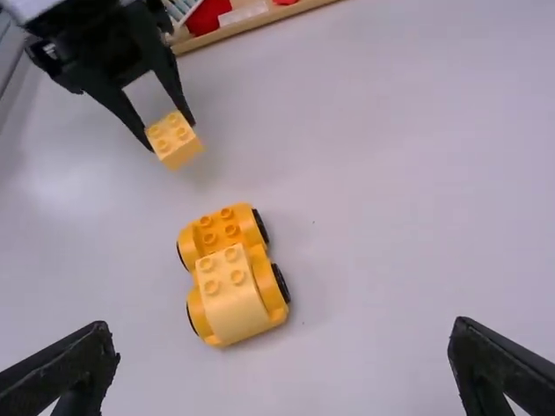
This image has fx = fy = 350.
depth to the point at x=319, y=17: 43 cm
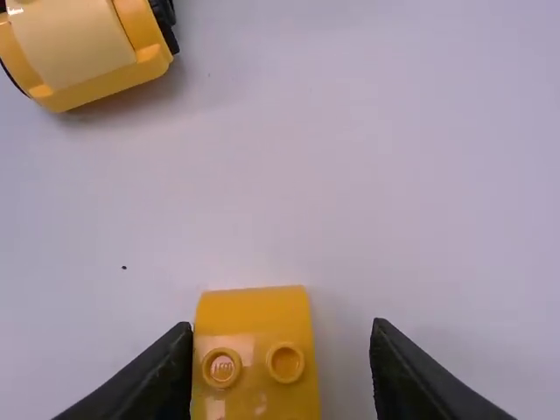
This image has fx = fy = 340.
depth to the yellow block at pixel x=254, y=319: 9 cm
